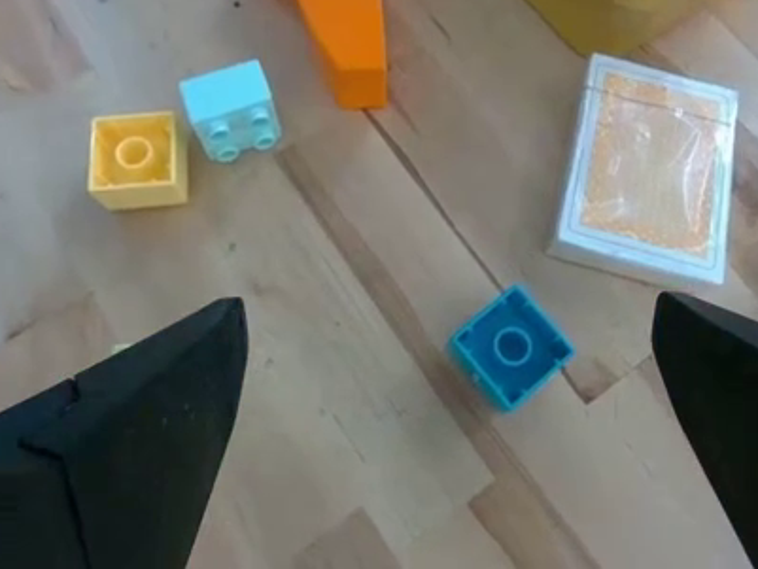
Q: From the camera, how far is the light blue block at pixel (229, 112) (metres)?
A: about 0.23 m
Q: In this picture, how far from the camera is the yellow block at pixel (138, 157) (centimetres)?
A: about 24 cm
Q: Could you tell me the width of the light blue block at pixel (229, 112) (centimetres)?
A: about 3 cm
